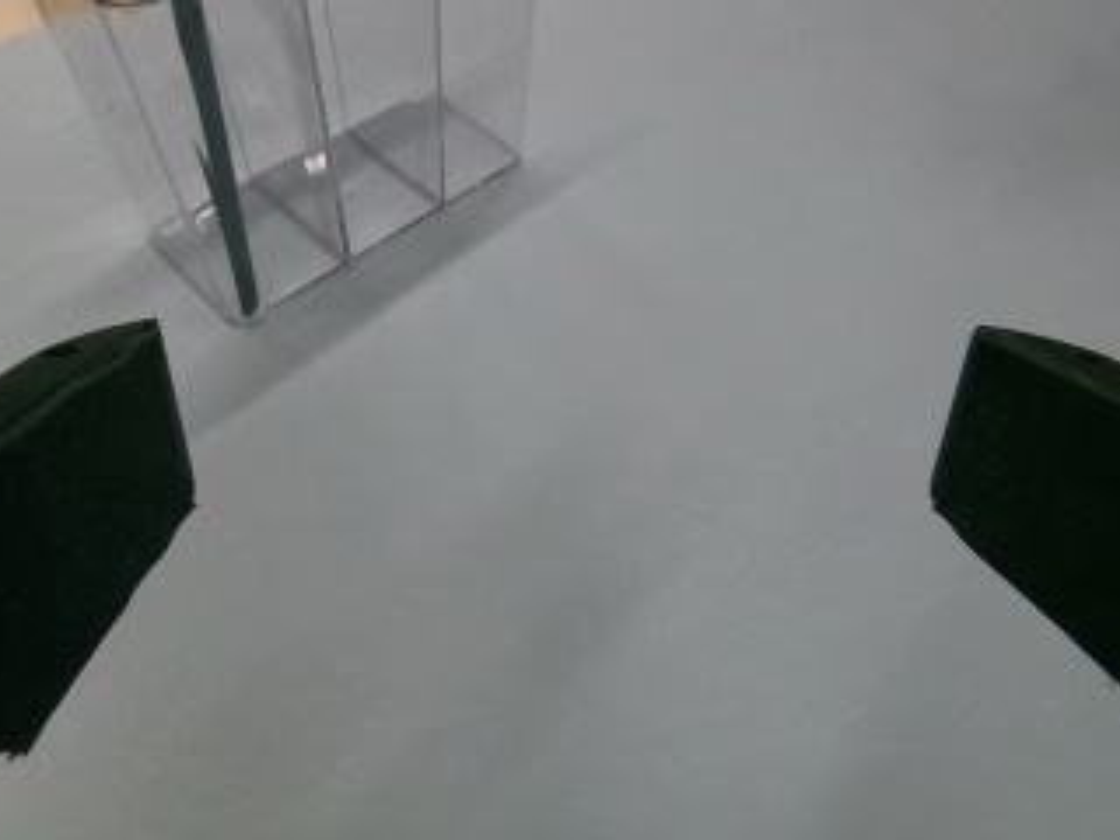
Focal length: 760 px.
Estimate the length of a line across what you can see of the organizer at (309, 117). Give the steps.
Actual span ≈ 13.2 cm
Edges: (120, 162), (516, 162)
Span in the image = 516 - 120 = 396 px
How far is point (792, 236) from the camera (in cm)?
27.3
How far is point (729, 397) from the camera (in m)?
0.232
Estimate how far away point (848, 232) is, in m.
0.275
